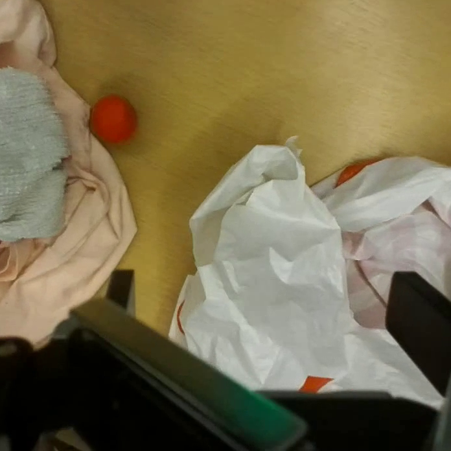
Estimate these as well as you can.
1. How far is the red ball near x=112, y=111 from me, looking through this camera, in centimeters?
45.7 centimeters
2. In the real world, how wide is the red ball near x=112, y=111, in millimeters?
45 millimeters
